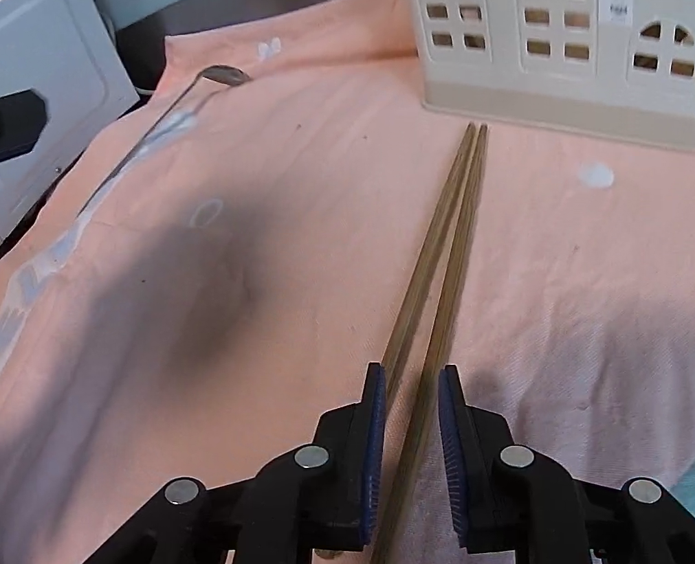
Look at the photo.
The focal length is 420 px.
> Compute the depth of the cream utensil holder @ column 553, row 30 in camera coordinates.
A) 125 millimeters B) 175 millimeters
B)
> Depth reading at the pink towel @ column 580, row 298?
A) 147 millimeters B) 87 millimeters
A)
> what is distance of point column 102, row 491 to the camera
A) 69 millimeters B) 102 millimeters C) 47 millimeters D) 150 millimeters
D)
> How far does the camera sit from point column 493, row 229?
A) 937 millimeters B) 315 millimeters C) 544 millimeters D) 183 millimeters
D)
